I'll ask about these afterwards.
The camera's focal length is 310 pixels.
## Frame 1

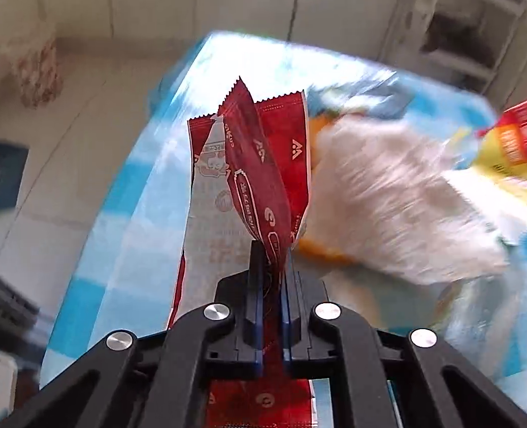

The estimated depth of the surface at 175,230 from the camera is 0.221 m.
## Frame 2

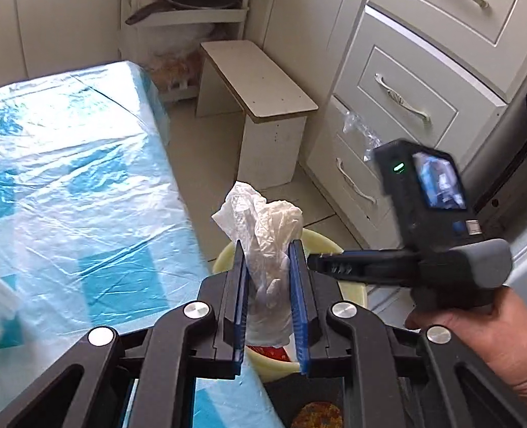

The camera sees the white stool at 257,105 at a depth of 0.632 m.
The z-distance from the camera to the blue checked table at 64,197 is 0.222 m.
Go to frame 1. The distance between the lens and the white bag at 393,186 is 0.191 m.
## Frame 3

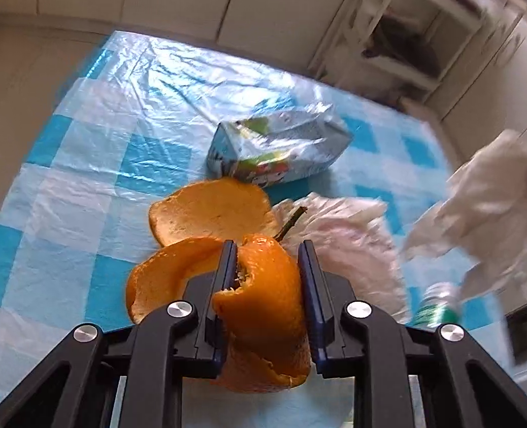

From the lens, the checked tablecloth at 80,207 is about 0.192 m away.
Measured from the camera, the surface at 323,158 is 0.260 m away.
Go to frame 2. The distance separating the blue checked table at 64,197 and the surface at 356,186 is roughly 0.575 m.
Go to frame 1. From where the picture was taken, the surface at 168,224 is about 0.223 m away.
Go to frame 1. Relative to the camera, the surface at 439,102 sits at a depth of 0.400 m.
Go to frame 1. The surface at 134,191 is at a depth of 0.235 m.
